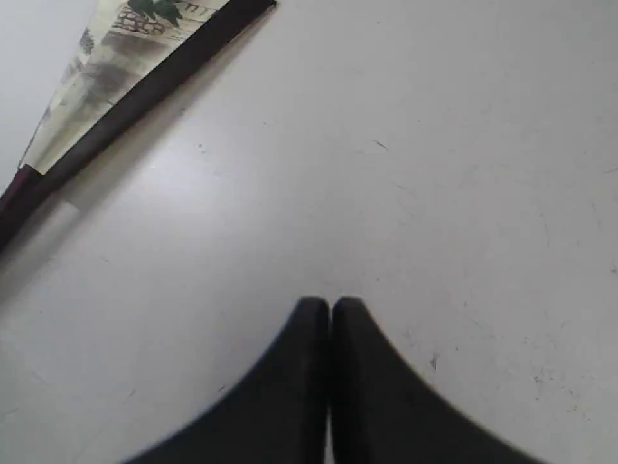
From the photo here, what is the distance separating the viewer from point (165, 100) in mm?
402

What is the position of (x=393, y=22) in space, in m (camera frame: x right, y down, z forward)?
(0.055, -0.138, 0.376)

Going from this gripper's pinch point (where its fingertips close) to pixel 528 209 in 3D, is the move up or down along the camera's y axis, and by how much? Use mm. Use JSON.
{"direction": "up", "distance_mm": 34}

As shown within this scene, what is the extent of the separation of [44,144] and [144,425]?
0.641 ft

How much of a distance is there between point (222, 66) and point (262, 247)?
0.14m

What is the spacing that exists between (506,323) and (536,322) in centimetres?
1.4

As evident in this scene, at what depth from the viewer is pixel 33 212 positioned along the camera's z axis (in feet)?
1.29

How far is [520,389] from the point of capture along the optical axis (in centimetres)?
28.0

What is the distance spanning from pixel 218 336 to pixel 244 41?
0.665ft

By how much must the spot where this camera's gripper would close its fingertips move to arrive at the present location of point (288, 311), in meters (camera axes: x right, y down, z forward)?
(-0.016, 0.021, 0.204)

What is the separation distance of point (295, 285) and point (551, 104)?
17.9 centimetres

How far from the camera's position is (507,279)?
30.0 cm

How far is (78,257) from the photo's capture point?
1.234 ft

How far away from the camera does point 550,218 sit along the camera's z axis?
1.001 feet

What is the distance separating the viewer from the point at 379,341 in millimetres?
95

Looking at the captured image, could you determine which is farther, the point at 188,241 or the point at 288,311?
the point at 188,241

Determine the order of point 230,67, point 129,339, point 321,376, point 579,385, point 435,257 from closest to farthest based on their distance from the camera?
point 321,376 < point 579,385 < point 435,257 < point 129,339 < point 230,67

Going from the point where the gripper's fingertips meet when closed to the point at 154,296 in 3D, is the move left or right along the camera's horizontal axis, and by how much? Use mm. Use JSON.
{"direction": "left", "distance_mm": 95}

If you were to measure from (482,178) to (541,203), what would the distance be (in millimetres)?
34

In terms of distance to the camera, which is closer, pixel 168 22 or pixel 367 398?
pixel 367 398

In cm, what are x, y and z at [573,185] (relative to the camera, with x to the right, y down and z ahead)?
(14.1, -2.5, 30.8)

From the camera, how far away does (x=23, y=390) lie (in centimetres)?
35.3

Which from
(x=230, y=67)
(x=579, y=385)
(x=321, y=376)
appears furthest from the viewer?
(x=230, y=67)

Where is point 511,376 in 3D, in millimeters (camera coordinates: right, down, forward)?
(97, 69, 284)

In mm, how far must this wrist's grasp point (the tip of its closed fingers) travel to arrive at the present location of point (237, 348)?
213

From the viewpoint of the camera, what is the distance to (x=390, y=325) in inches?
12.14

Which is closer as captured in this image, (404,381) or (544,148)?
(404,381)
